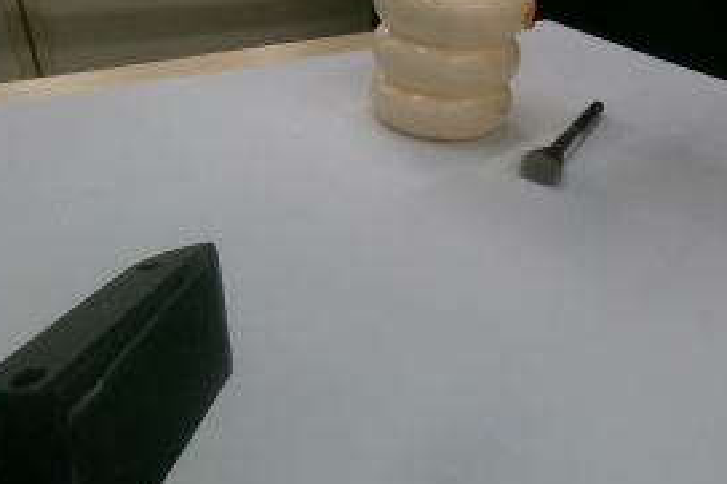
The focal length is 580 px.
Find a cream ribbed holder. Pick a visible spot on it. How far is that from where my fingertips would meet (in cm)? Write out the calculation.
Where the fingertips would meet: pixel (496, 264), depth ≈ 11.4 cm
Cream ribbed holder: pixel (445, 52), depth ≈ 36.1 cm
Forward = object depth − fingertip depth = 36.1 − 11.4 = 24.7 cm
Right of the fingertips ≈ -1.1 cm
Down from the fingertips ≈ -11.5 cm
Total distance = √(forward² + right² + down²) = √(24.7² + (-1.1)² + (-11.5)²) = 27.3 cm
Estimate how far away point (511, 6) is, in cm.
36.0
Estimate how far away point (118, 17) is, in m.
1.385
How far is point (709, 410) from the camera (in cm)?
22.4
